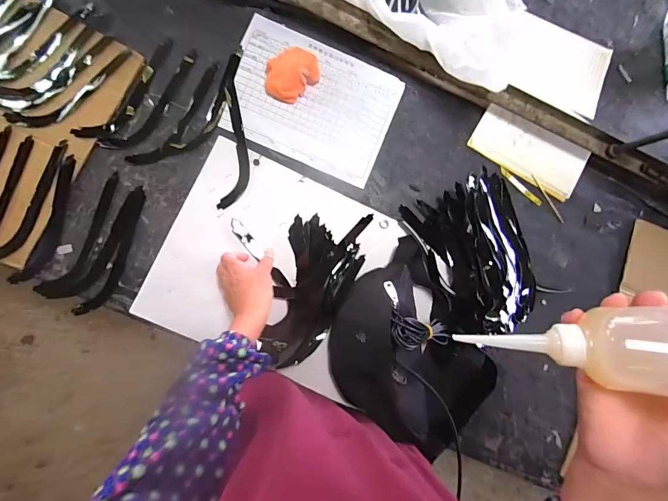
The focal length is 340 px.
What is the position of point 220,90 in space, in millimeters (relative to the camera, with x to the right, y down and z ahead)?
(-191, -273, 573)

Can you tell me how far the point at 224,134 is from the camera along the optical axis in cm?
57.4

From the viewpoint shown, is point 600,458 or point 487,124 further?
point 487,124

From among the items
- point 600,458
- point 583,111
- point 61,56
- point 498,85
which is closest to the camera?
point 600,458

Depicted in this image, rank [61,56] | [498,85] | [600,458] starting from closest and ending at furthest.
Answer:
[600,458] < [498,85] < [61,56]

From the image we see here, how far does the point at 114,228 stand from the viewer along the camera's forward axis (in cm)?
56.9

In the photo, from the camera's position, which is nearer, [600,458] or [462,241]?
[600,458]

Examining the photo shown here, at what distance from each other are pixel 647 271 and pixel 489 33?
0.528 meters

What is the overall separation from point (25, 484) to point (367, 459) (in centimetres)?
161.2

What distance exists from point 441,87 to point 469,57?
4.98 inches

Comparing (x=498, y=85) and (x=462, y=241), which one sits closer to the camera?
(x=498, y=85)

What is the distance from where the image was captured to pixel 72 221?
0.569 m

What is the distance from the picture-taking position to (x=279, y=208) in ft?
1.914

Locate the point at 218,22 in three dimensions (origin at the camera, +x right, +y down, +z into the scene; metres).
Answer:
(-0.199, -0.396, 0.578)

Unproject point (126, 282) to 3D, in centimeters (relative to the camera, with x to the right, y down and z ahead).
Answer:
(-33.4, 5.0, 57.2)

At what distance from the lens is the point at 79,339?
133.4cm

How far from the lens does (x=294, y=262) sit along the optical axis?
582 mm

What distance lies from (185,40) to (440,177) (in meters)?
0.505

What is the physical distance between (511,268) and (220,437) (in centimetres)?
47.9

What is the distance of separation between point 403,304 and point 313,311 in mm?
141

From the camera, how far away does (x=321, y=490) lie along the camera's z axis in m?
0.286

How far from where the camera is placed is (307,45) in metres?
0.586

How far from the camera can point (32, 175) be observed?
0.557m
